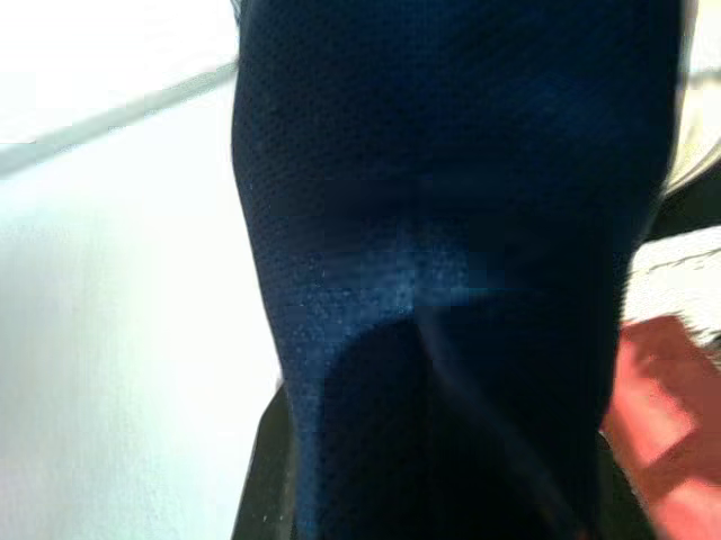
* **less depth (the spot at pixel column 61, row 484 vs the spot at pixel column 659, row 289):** spot at pixel column 659, row 289
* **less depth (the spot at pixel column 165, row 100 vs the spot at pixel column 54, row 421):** spot at pixel column 54, row 421
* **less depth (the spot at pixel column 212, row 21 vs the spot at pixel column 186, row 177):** spot at pixel column 186, row 177
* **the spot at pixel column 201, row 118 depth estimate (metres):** 1.48
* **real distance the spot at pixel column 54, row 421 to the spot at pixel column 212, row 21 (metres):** 1.41
